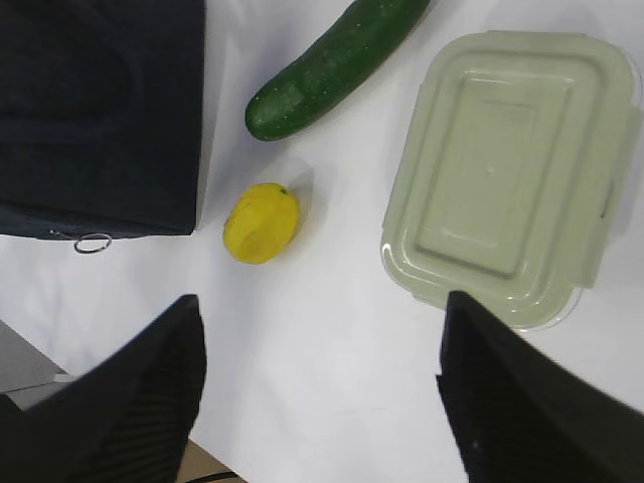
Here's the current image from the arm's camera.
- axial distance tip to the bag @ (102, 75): 0.266 m
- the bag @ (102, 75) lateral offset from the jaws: 0.148 m left
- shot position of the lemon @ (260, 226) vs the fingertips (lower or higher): higher
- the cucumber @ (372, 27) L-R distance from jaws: 0.039 m right
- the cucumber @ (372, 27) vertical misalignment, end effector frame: 0.056 m up
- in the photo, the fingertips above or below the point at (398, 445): above
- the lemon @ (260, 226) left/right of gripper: left
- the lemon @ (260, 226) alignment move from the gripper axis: 0.039 m left; 0.077 m down
